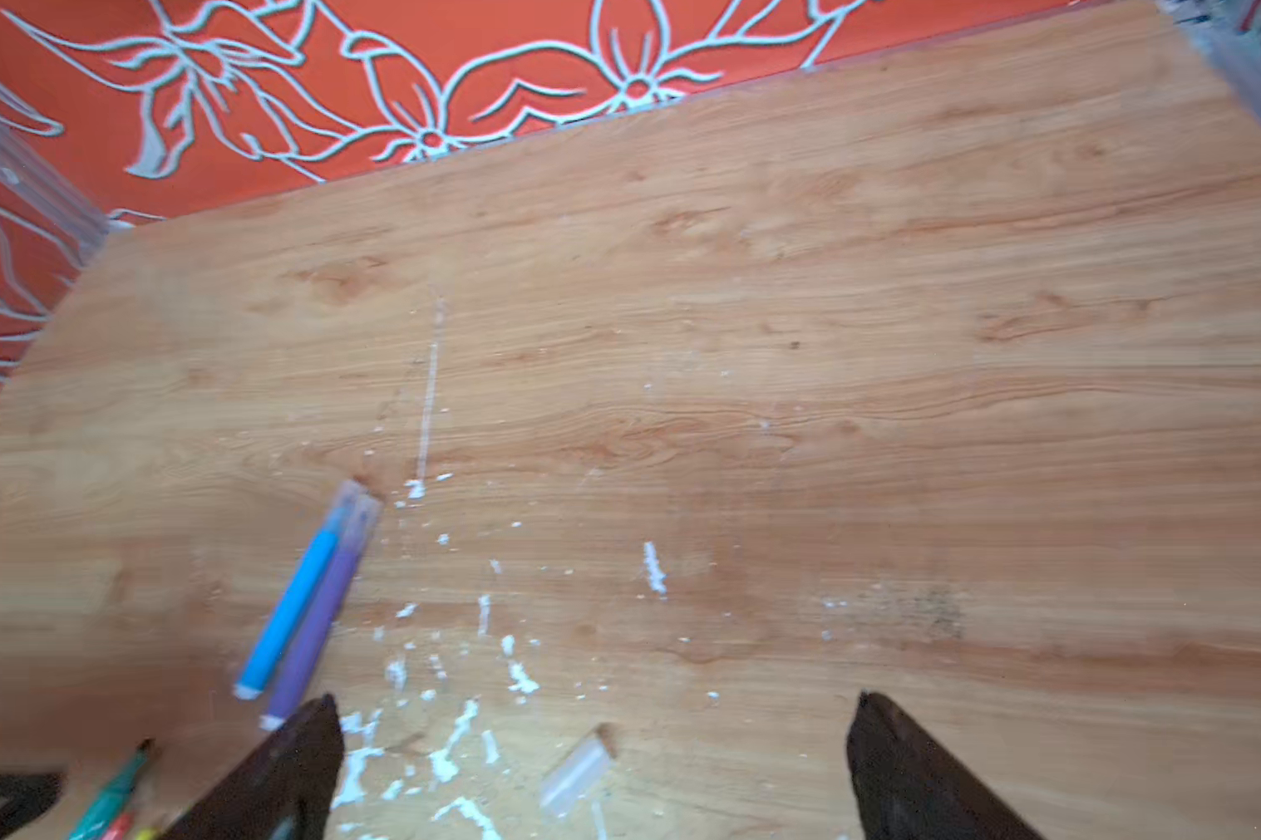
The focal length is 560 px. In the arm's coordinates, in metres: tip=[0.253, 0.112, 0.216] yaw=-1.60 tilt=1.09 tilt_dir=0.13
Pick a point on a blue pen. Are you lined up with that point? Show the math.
Blue pen: at (301, 589)
Going straight down, the gripper lands at: (723, 779)
Error right in the image ~ -0.251 m
Error up in the image ~ 0.101 m
Image right, in the arm's axes = (cos(yaw), sin(yaw)) = (cos(-1.60), sin(-1.60)) = (-0.029, -1.000)
Image up, in the arm's axes = (-sin(yaw), cos(yaw)) = (1.000, -0.029)
Move = error right * image right + error up * image up = -0.251 * (-0.029, -1.000) + 0.101 * (1.000, -0.029) = (0.108, 0.248) m
Target = tip + move = (0.253, 0.112) + (0.108, 0.248) = (0.361, 0.360) m
Length of the move = sqrt(0.108**2 + 0.248**2) = 0.270 m
Lined up (within 0.02 m)? 0.270 >= 0.02, so no
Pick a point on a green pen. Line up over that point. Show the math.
Green pen: at (107, 807)
Going straight down, the gripper lands at: (723, 779)
Error right in the image ~ -0.351 m
Error up in the image ~ -0.006 m
Image right, in the arm's axes = (cos(yaw), sin(yaw)) = (cos(-1.60), sin(-1.60)) = (-0.029, -1.000)
Image up, in the arm's axes = (-sin(yaw), cos(yaw)) = (1.000, -0.029)
Move = error right * image right + error up * image up = -0.351 * (-0.029, -1.000) + (-0.006) * (1.000, -0.029) = (0.004, 0.351) m
Target = tip + move = (0.253, 0.112) + (0.004, 0.351) = (0.257, 0.463) m
Length of the move = sqrt(0.004**2 + 0.351**2) = 0.351 m
Lined up before moving (within 0.02 m)? 0.351 >= 0.02, so no
